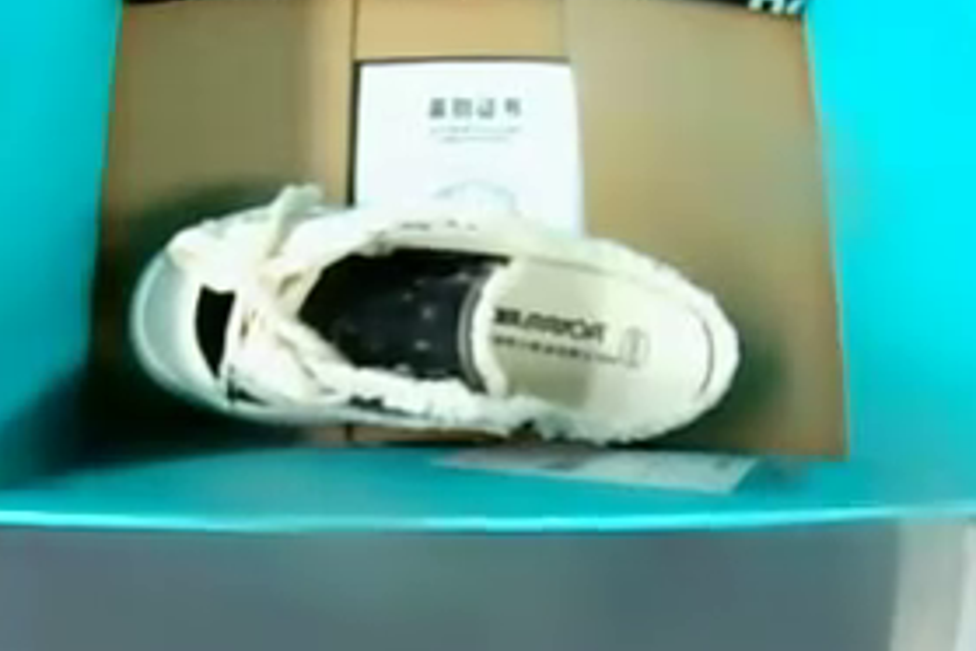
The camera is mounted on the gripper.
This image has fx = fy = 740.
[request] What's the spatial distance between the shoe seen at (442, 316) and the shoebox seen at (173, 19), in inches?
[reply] ~9.9 in
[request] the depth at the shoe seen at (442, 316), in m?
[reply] ~0.283 m
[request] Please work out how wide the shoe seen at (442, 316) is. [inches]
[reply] ~3.3 in
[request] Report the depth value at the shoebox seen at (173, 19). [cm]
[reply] ~33.8 cm
